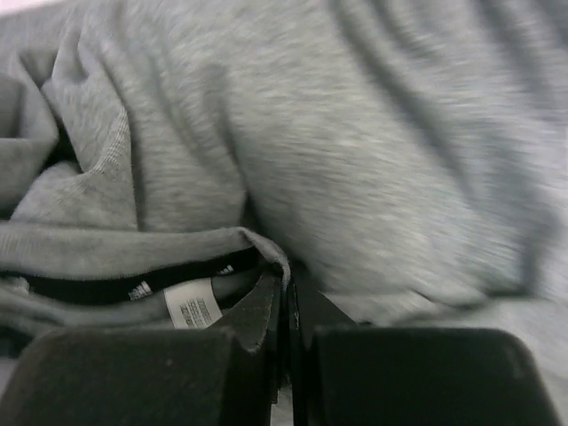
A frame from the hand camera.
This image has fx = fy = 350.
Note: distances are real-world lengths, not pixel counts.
The spot at x=36, y=306 lies at a distance from the spot at x=302, y=287 of about 96 mm.
The spot at x=100, y=112 lies at a distance from the spot at x=58, y=23 of about 71 mm.
The spot at x=414, y=13 lies at a distance from the spot at x=51, y=99 of about 153 mm.
When the spot at x=58, y=23 and the spot at x=36, y=306 are compared by distance to the camera, the closer is the spot at x=36, y=306.
In this image, the depth of the spot at x=51, y=99 is roughly 151 mm.
The distance from the camera to the spot at x=414, y=13 comes out to 127 mm.
